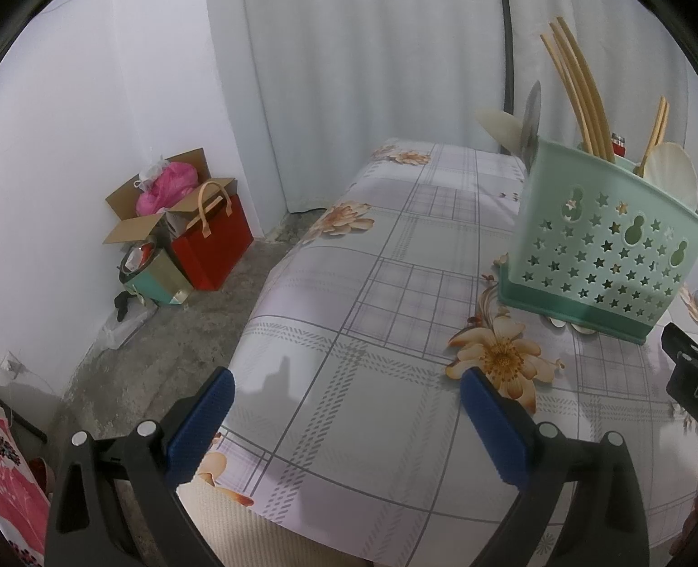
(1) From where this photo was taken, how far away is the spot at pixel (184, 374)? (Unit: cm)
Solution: 72.4 centimeters.
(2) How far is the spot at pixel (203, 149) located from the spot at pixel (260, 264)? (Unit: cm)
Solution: 55.4 centimeters.
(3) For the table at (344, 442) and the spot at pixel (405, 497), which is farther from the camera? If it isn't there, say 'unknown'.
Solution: The table at (344, 442).
